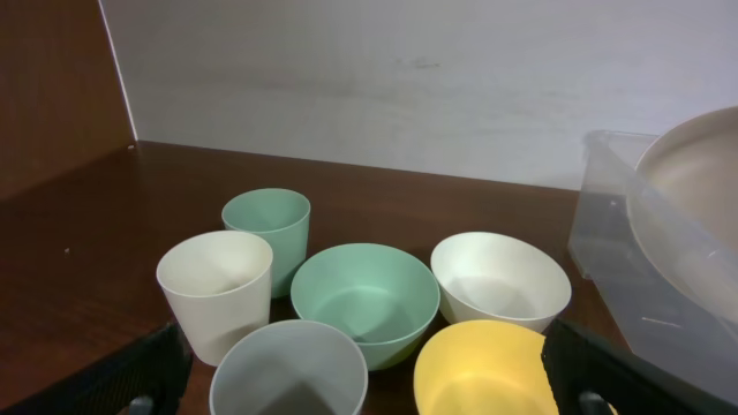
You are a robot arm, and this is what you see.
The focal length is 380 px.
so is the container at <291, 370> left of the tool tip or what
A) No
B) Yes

B)

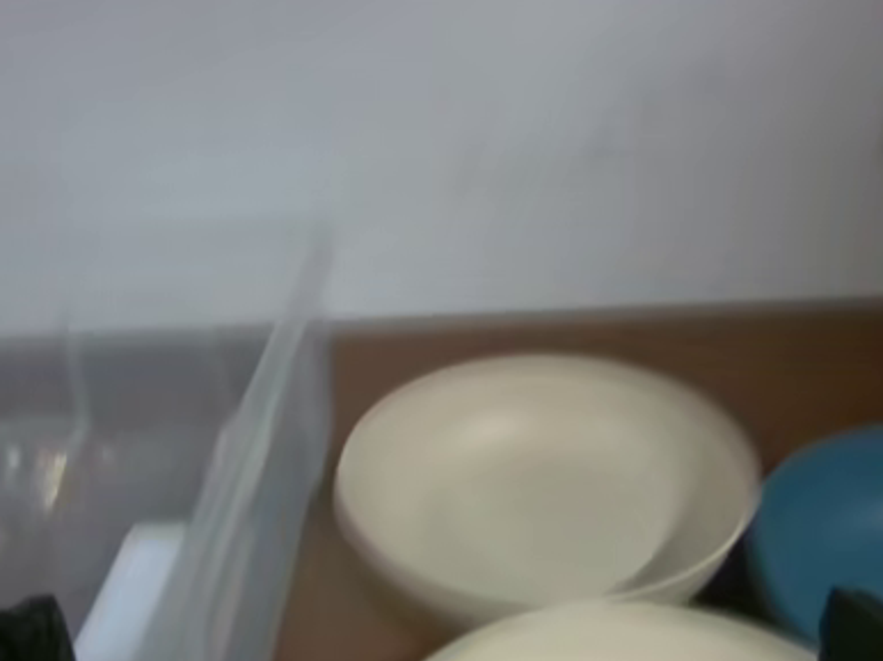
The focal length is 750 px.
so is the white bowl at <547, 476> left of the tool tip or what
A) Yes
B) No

B)

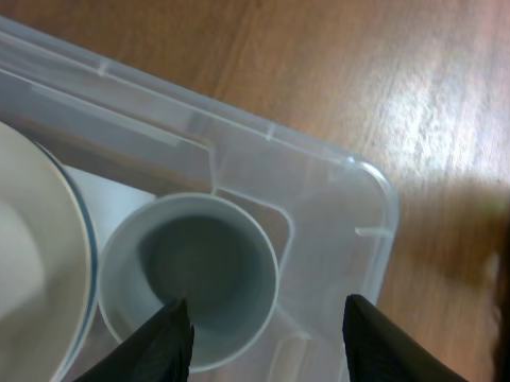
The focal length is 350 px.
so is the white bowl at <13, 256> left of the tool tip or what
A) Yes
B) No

A)

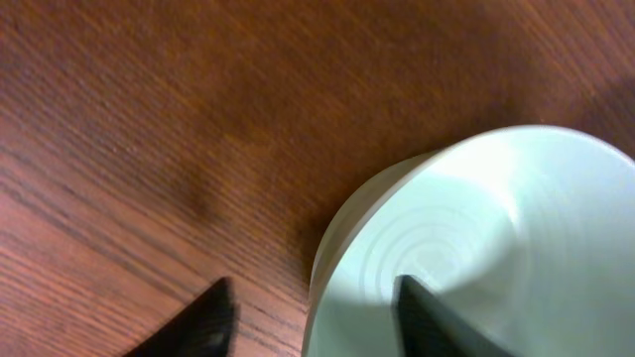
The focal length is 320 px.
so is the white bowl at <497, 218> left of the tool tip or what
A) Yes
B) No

B)

